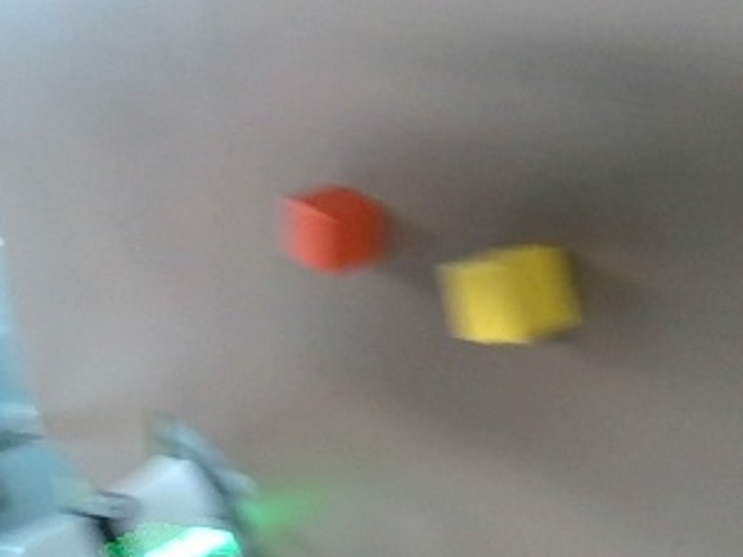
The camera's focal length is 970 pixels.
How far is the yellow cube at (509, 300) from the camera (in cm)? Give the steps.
Physical span ~ 5.9 cm
Edge pixels: (497, 249), (521, 344)
Span in the image = sqrt((521 - 497)**2 + (344 - 249)**2) = 98 px
Depth = focal length * physical span / span in the image = 970 * 5.9 / 98 = 58.4 cm
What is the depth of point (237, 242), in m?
0.934
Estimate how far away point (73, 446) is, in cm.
157.2
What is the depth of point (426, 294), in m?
0.722
